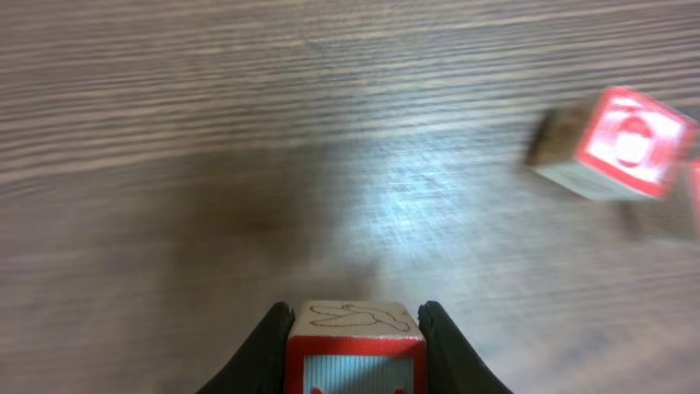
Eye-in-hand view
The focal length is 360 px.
Quick one: depth of point (43, 84) (centimeters)? -> 14.3 centimeters.
How far does the camera sit from point (465, 79) (centimeters)? -> 15.0 centimeters.
Can you tell how far point (608, 189) is from the camera (centimeters)? -> 12.9 centimeters.
Camera distance of point (189, 251) (centimeters)? -> 14.4 centimeters.
In this image, is point (307, 262) over 10 centimeters away from the camera? Return a boolean. -> True
depth of point (103, 147)
Answer in centimeters. -> 14.4 centimeters.
What's the z-distance of point (288, 143) from the camera (centimeters)? -> 14.7 centimeters.
